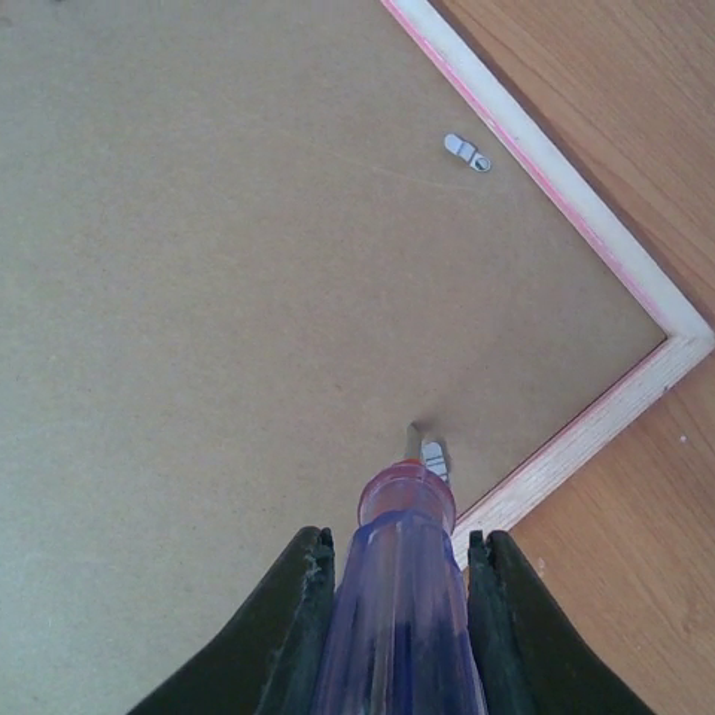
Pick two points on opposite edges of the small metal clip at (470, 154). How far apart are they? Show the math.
Actual size ≈ 2.4 cm
Opposite edges: (445, 136), (489, 167)
Size in pixels = √((489 - 445)² + (167 - 136)²) = 54 px
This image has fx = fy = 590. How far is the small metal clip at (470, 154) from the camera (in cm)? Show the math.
Distance from the camera = focal length · actual size / size in pixels = 590 · 2.4 / 54 = 26.2 cm
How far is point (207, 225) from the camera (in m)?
0.251
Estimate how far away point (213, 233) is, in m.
0.250
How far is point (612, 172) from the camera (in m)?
0.274
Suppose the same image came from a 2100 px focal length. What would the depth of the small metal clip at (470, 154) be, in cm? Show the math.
Distance from the camera = focal length · actual size / size in pixels = 2100 · 2.4 / 54 = 93.3 cm
